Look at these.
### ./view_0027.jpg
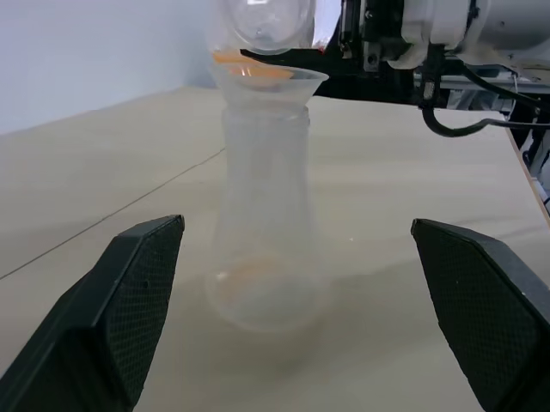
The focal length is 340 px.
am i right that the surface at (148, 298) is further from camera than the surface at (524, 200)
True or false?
False.
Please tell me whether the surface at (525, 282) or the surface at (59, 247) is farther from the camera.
The surface at (59, 247).
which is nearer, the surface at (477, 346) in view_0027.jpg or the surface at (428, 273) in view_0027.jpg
The surface at (477, 346) in view_0027.jpg.
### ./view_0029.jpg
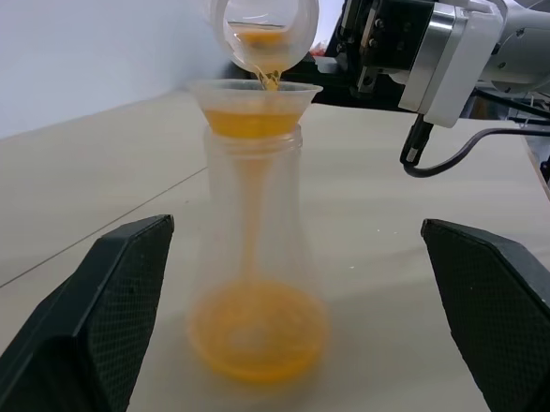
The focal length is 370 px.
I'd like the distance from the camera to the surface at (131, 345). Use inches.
2.8 in.
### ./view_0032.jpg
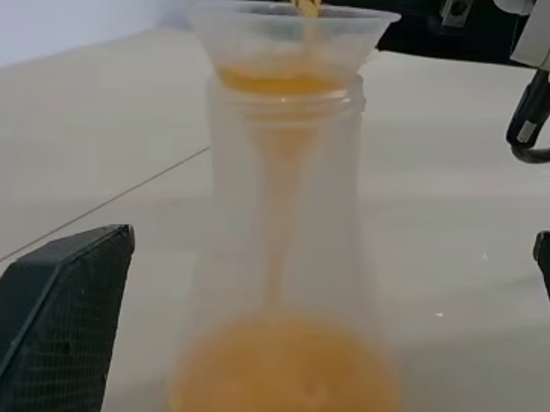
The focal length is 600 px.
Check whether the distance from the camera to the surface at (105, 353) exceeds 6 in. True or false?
False.
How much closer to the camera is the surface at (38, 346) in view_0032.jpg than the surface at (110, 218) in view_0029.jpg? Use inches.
12.1 in.
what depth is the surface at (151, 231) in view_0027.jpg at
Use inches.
3.1 in.
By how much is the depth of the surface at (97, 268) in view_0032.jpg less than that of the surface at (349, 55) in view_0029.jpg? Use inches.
4.7 in.
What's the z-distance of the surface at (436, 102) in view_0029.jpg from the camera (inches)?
7.0 in.
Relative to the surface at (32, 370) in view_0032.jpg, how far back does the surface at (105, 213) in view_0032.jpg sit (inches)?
13.1 in.
